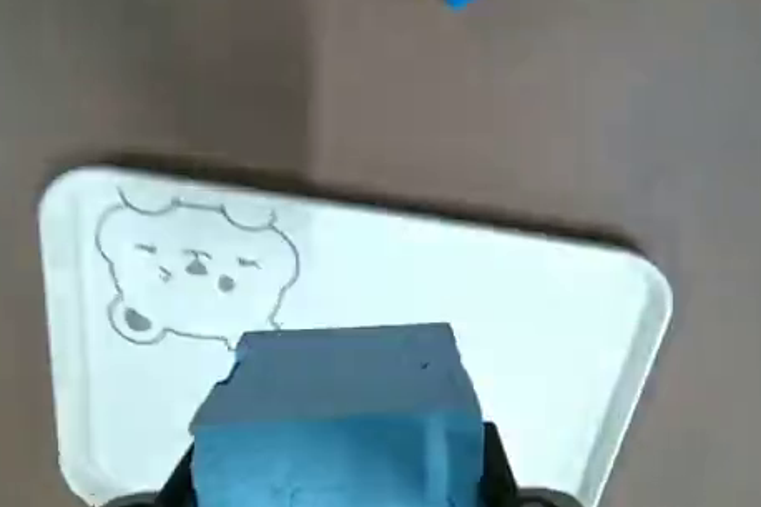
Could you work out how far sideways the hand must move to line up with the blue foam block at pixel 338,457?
Probably 1 millimetre to the left.

